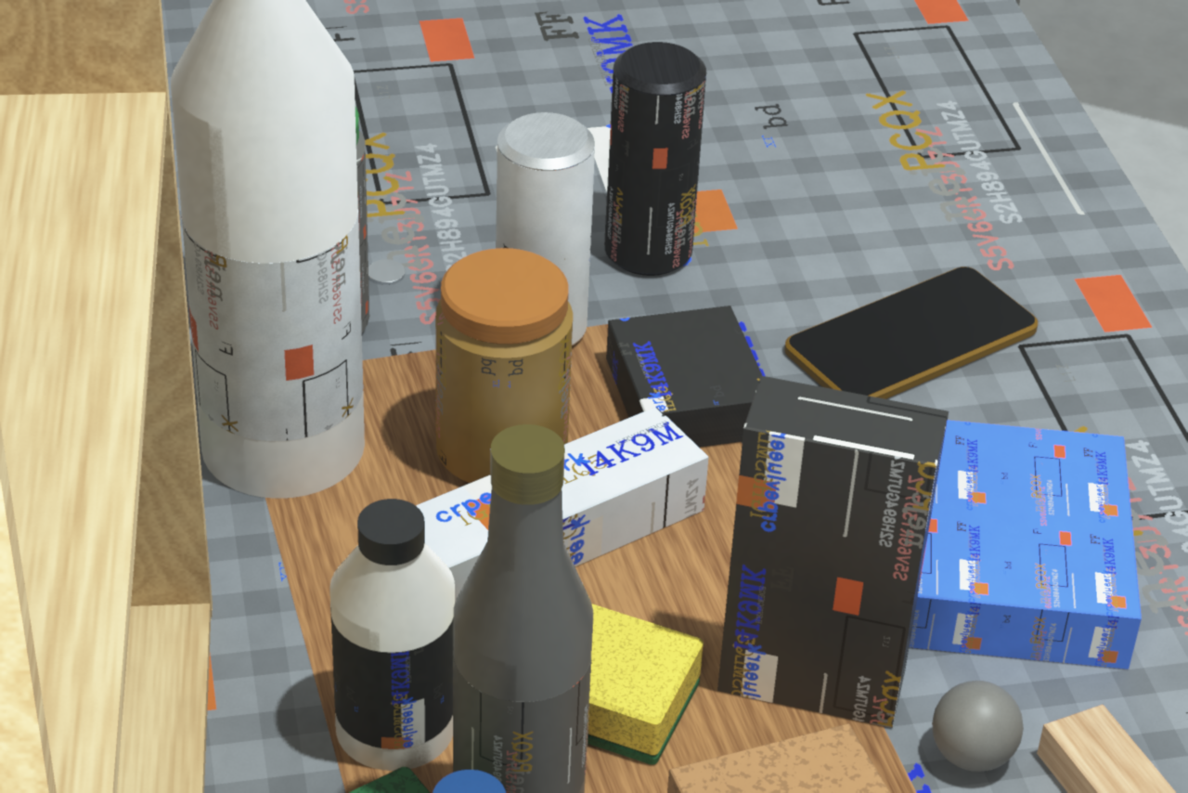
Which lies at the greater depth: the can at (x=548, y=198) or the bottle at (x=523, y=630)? can
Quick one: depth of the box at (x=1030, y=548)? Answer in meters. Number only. 1.25
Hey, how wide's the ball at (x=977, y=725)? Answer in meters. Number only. 0.04
